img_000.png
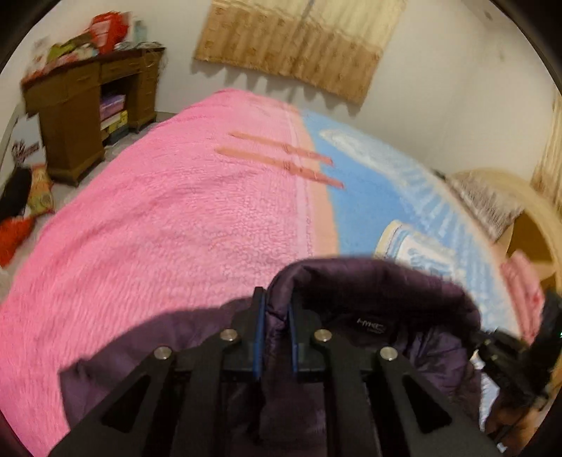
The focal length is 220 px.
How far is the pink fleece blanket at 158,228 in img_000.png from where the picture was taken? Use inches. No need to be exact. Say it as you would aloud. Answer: Eight inches
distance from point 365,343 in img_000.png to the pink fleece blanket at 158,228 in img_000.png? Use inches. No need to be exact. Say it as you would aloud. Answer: Nine inches
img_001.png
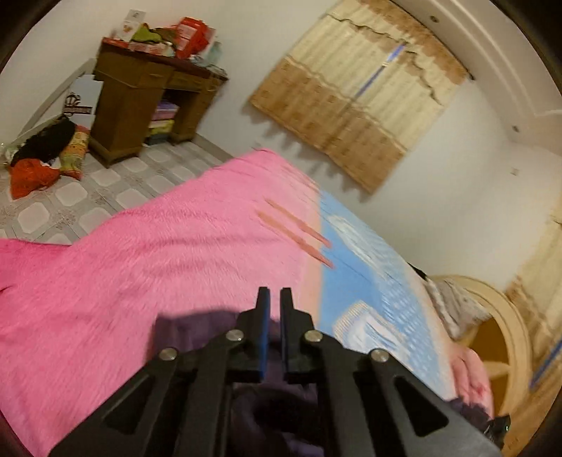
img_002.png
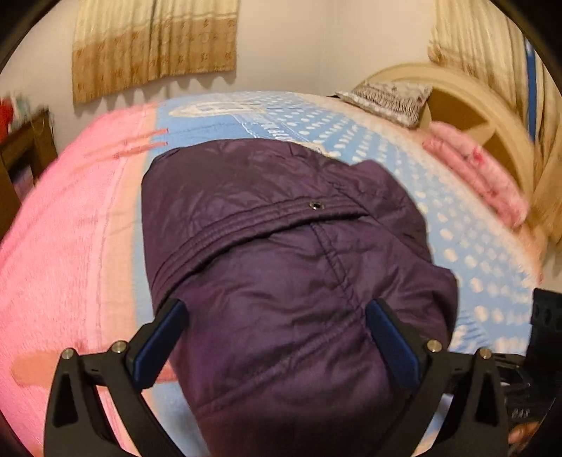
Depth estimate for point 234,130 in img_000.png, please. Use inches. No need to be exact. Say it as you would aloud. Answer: Sixteen inches
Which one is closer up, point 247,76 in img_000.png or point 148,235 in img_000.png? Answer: Point 148,235 in img_000.png
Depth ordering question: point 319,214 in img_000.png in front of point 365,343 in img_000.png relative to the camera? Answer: No
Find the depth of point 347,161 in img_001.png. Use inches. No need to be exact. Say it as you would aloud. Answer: Sixty-seven inches
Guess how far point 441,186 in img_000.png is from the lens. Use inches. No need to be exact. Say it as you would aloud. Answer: Thirty-four inches
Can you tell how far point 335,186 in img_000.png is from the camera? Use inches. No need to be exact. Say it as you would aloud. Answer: Fifteen inches
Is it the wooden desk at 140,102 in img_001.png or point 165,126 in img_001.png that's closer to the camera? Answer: The wooden desk at 140,102 in img_001.png
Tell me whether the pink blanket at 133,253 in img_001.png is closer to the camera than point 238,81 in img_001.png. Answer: Yes
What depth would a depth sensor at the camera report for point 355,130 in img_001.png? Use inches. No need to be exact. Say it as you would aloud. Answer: Sixty-one inches
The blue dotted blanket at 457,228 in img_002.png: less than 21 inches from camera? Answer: Yes
